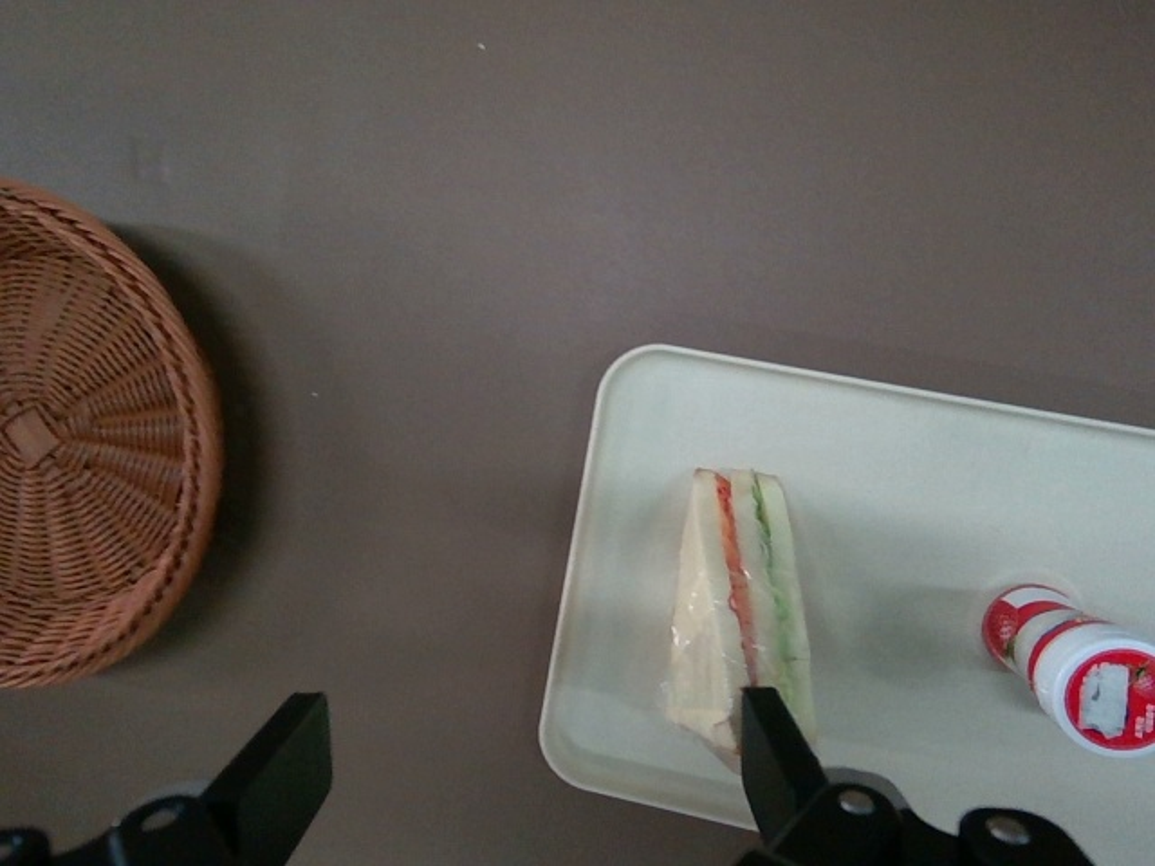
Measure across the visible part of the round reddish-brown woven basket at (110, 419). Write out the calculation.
Real span ~ 23.9 cm
Edge pixels: (110, 233), (110, 663)
Span in pixels = 663 - 233 = 430 px
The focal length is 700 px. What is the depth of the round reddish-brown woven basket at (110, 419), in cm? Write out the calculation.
Depth = focal length * real span / span in pixels = 700 * 23.9 / 430 = 38.9 cm
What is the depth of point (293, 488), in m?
0.432
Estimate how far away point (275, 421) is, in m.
0.429
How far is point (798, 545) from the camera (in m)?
0.390
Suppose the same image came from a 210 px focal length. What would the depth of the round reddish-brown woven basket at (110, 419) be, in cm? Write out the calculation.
Depth = focal length * real span / span in pixels = 210 * 23.9 / 430 = 11.7 cm
